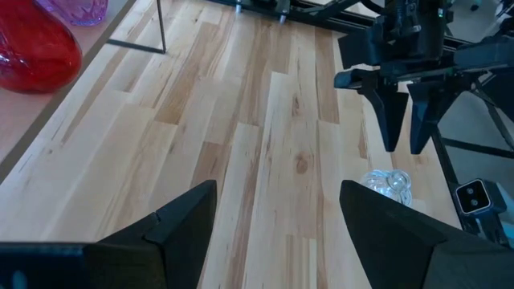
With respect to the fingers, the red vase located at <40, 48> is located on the left.
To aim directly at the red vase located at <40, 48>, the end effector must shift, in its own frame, up.
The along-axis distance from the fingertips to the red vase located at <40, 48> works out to 4.3 inches.
